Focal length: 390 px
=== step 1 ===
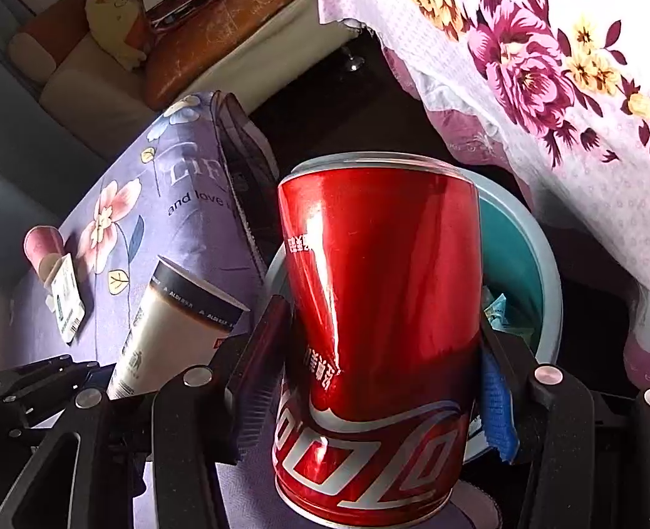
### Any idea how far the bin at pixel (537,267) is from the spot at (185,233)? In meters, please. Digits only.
0.290

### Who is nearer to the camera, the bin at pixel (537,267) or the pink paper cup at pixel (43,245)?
bin

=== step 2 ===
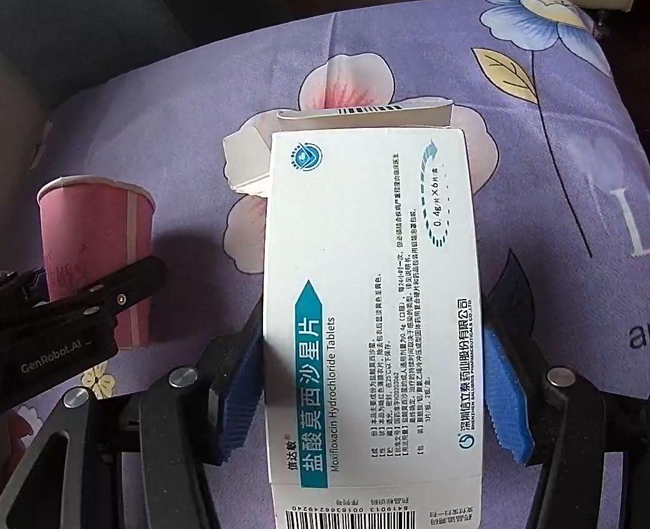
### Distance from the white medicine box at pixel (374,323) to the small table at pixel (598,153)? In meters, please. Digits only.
0.161

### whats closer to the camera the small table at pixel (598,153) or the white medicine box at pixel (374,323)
white medicine box

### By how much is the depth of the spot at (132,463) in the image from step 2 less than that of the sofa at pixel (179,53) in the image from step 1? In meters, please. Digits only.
0.756

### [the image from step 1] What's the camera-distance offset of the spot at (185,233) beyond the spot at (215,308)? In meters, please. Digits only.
0.152

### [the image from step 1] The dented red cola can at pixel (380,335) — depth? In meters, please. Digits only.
0.085

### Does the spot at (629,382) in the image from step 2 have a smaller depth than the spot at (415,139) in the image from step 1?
yes

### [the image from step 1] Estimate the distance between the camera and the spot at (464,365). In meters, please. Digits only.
0.091

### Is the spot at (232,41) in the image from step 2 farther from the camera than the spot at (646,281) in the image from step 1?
yes

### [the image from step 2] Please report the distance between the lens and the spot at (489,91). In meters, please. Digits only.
0.197

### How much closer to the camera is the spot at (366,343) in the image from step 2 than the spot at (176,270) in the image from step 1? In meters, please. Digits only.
0.082

